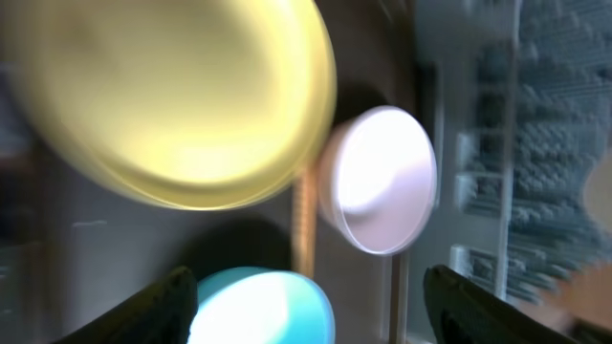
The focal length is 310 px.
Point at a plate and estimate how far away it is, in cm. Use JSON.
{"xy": [172, 96], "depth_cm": 20.2}
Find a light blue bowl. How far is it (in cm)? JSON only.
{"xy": [263, 306], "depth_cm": 25.2}
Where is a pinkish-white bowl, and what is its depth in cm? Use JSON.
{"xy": [377, 182], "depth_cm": 30.7}
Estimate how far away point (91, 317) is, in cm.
18.7
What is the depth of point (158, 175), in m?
0.195
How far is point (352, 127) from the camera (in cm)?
23.7
